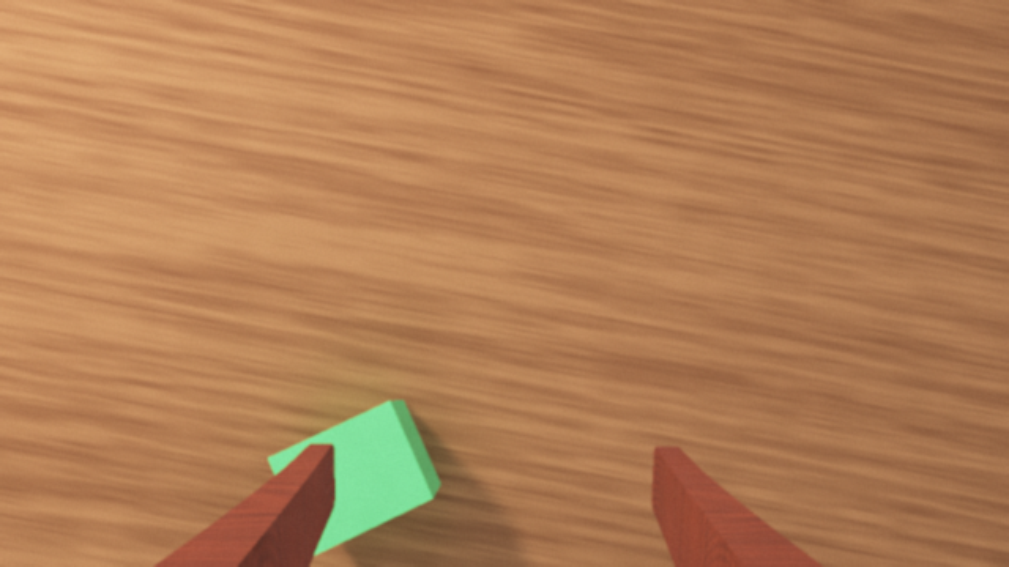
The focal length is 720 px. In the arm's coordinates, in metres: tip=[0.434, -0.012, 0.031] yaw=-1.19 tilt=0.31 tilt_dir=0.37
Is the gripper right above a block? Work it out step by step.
Block: at (372, 470)
Spot straight below the gripper: (493, 440)
Error right in the image ≈ -0.038 m
Error up in the image ≈ -0.007 m
Image right, in the arm's axes = (cos(yaw), sin(yaw)) = (cos(-1.19), sin(-1.19)) = (0.372, -0.928)
Image up, in the arm's axes = (-sin(yaw), cos(yaw)) = (0.928, 0.372)
Move = error right * image right + error up * image up = -0.038 * (0.372, -0.928) + (-0.007) * (0.928, 0.372) = (-0.021, 0.033) m
New position = tip + move = (0.434, -0.012) + (-0.021, 0.033) = (0.413, 0.021) m
Distance to move = sqrt((-0.021)^2 + 0.033^2) = 0.039 m
Lined up (within 0.02 m)? 0.039 >= 0.02, so no
